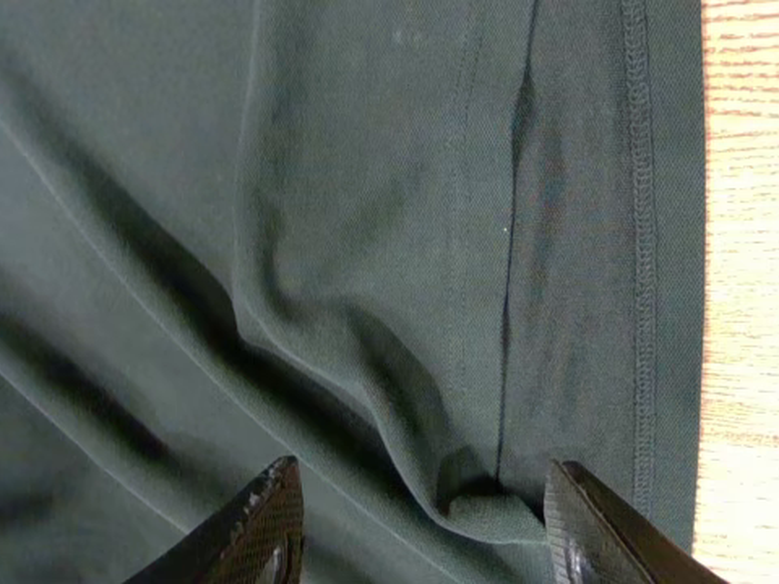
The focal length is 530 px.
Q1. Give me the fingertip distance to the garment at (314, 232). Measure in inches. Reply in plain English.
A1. The distance separating the garment at (314, 232) from the fingertips is 4.9 inches.

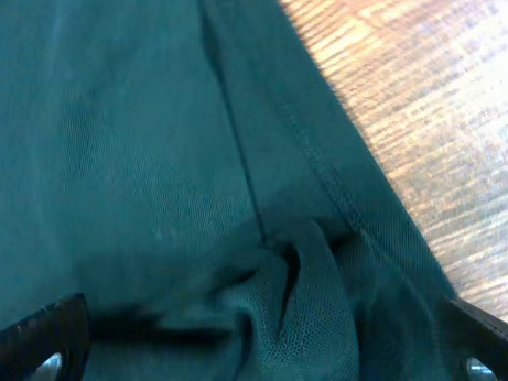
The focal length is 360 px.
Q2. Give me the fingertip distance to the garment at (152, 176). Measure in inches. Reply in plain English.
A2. The distance separating the garment at (152, 176) from the fingertips is 3.2 inches.

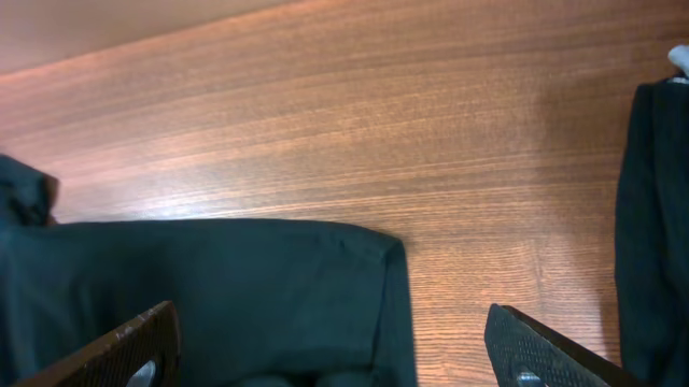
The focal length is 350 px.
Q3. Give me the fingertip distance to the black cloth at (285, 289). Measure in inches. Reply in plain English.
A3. The distance separating the black cloth at (285, 289) from the fingertips is 8.7 inches.

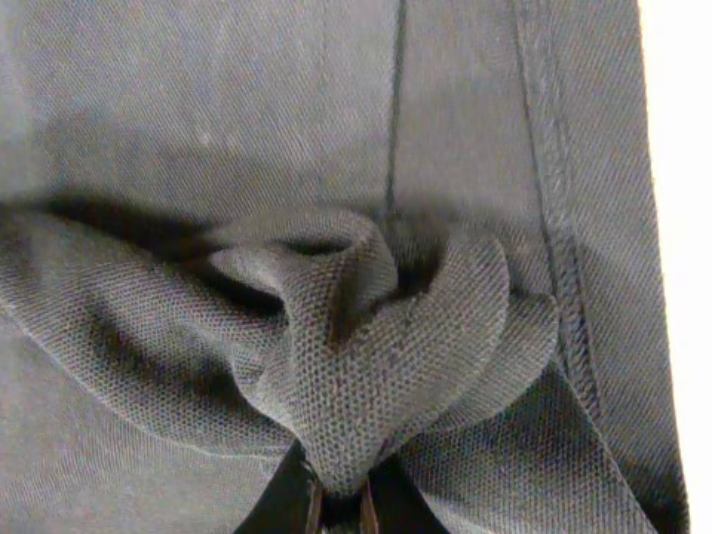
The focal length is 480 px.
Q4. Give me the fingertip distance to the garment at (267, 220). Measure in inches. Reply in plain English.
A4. The distance separating the garment at (267, 220) from the fingertips is 2.0 inches.

